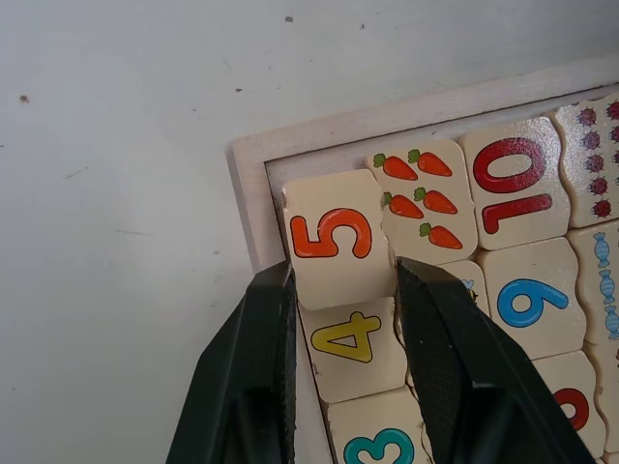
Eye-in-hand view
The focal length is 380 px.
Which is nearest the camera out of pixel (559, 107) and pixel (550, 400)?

Pixel (550, 400).

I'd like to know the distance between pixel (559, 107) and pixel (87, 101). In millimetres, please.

Approx. 140 mm.

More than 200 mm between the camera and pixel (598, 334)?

No.

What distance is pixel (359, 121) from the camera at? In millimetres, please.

Approx. 113 mm.

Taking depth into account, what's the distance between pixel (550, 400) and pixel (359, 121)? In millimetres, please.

Approx. 83 mm.

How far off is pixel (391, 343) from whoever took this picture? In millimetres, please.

Approx. 114 mm.

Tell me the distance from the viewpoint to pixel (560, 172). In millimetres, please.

Approx. 111 mm.

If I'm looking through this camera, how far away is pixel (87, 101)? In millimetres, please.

Approx. 113 mm.

